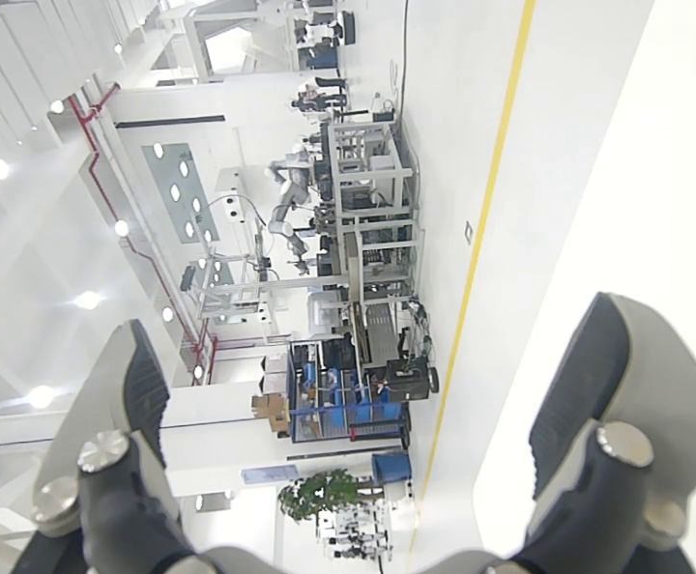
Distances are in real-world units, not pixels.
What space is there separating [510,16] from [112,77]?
5675mm

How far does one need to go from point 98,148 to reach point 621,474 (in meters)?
6.732

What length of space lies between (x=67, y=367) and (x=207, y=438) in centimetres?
197.5

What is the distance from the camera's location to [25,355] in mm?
4907

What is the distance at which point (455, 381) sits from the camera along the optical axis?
342.8 cm

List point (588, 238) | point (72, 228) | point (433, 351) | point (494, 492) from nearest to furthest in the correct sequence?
1. point (588, 238)
2. point (494, 492)
3. point (433, 351)
4. point (72, 228)

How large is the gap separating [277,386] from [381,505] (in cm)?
223.3

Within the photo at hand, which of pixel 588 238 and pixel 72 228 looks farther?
pixel 72 228

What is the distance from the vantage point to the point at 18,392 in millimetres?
4896

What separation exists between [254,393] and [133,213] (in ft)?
10.444

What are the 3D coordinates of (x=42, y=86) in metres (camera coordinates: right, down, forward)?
(-2.780, -1.820, 3.979)

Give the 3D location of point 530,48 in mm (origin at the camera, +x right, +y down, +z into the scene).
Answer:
(808, -1051, 1900)

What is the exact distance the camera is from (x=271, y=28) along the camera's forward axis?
552.2 cm

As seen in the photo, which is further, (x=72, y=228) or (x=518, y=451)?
(x=72, y=228)

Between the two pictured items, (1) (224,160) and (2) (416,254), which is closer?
(2) (416,254)

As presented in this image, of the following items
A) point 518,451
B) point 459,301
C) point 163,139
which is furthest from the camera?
point 163,139

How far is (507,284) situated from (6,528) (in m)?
6.019

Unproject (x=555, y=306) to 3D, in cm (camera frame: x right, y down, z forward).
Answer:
(22.8, 2.2, 46.8)

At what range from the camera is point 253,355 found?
6447 millimetres

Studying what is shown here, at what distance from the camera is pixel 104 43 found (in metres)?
4.634

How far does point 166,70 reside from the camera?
611.1 cm

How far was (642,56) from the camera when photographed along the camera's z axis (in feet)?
1.018

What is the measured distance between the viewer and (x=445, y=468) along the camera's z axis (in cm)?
386.7
